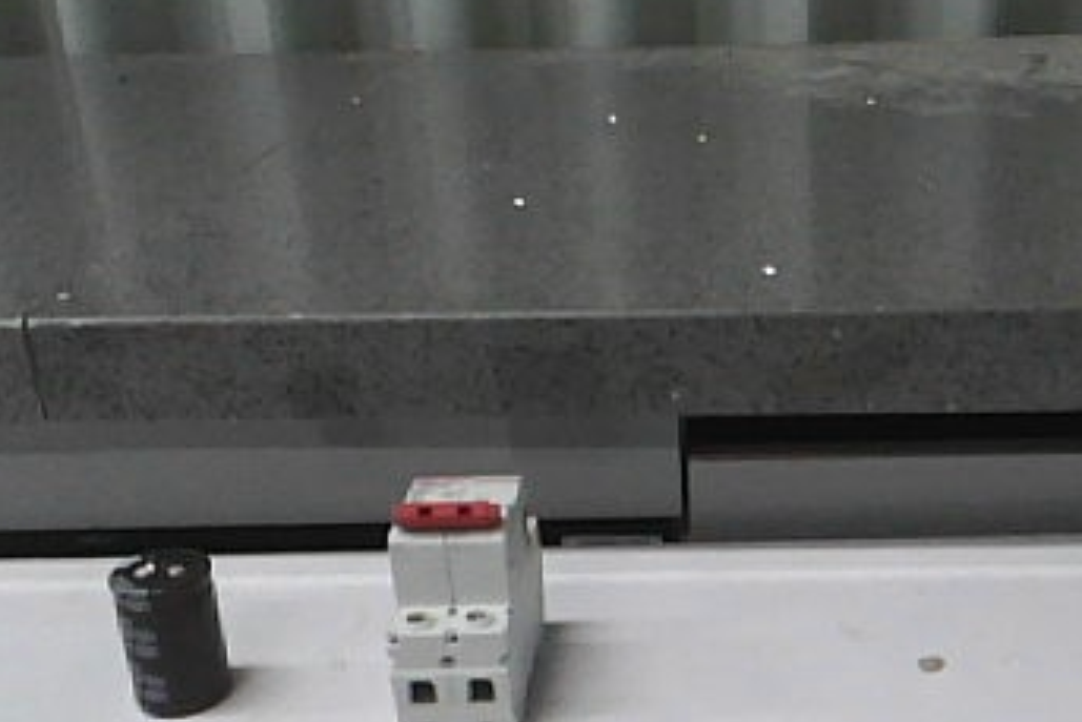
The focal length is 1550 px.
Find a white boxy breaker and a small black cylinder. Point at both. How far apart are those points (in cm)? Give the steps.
White boxy breaker: pixel (465, 537), depth ≈ 46.0 cm
Small black cylinder: pixel (162, 591), depth ≈ 48.1 cm
Gap in the image plane ≈ 9.8 cm
Depth gap = 48.1 - 46.0 = 2.1 cm
Total distance = sqrt(gap in the image plane^2 + depth gap^2) = sqrt(9.8^2 + 2.1^2) = 10.0 cm
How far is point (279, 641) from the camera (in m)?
0.539
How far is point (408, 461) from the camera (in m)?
0.581
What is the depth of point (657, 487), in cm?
59.1
